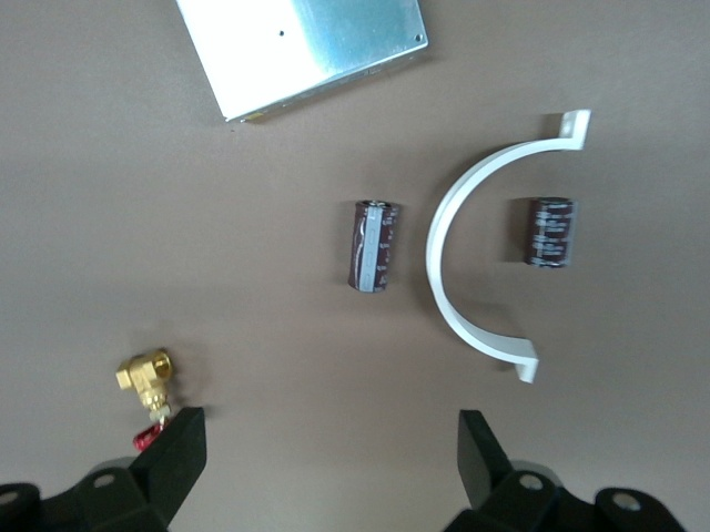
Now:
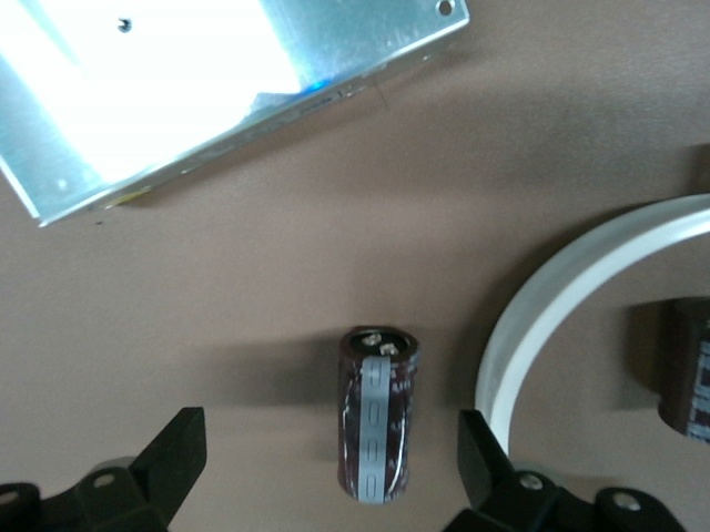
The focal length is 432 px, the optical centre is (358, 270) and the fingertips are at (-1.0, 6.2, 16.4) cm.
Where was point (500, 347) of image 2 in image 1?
[438, 215]
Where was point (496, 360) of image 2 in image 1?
[436, 222]
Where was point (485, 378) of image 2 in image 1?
[430, 235]
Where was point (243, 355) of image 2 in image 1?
[301, 210]
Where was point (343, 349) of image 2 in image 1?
[358, 205]
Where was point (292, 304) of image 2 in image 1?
[330, 183]
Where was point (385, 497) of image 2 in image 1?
[374, 288]
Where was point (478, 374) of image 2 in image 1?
[428, 235]
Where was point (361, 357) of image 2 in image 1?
[367, 206]
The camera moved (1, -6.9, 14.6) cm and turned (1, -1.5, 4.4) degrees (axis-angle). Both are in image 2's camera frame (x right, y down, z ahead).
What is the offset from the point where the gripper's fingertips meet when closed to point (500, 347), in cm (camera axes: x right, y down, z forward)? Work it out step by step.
In image 1: (438, 215)
Lens distortion: small
Without the rotation = (438, 215) rotated by (-1, 1.5, -4.4) degrees = (445, 216)
Parallax in y = 216 − 347 = -131 px
Pixels from centre = 216 − 270 = -54 px
Depth = (focal length × move down − pixels from centre × move ahead) ÷ parallax = (432 × (-6.9) − (-54) × 14.6) ÷ (-131) = (-2980.8 − (-788.4)) ÷ (-131) = -2192.4 ÷ (-131) = 16.7 cm
Right of the camera = (x − centre x) × depth ÷ focal length = (500 − 358) × 16.7 ÷ 432 = 5.5 cm
Down from the camera = (y − centre y) × depth ÷ focal length = (347 − 270) × 16.7 ÷ 432 = 3.0 cm
Offset = (right, down, depth) − fingertips = (5.5, 3.0, 16.7) − (-1.0, 6.2, 16.4) = (6.5, -3.2, 0.3) cm
Between the fingers? no
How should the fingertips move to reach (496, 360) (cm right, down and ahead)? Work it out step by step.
In image 1: (436, 222)
Lens distortion: small
Without the rotation = (436, 222) rotated by (-1, 1.5, -4.4) degrees = (444, 223)
Parallax in y = 223 − 360 = -137 px
Pixels from centre = 223 − 270 = -47 px
Depth = (focal length × move down − pixels from centre × move ahead) ÷ parallax = (432 × (-6.9) − (-47) × 14.6) ÷ (-137) = (-2980.8 − (-686.2)) ÷ (-137) = -2294.6 ÷ (-137) = 16.7 cm
Right of the camera = (x − centre x) × depth ÷ focal length = (496 − 358) × 16.7 ÷ 432 = 5.3 cm
Down from the camera = (y − centre y) × depth ÷ focal length = (360 − 270) × 16.7 ÷ 432 = 3.5 cm
Offset = (right, down, depth) − fingertips = (5.3, 3.5, 16.7) − (-1.0, 6.2, 16.4) = (6.3, -2.7, 0.3) cm
Between the fingers? no
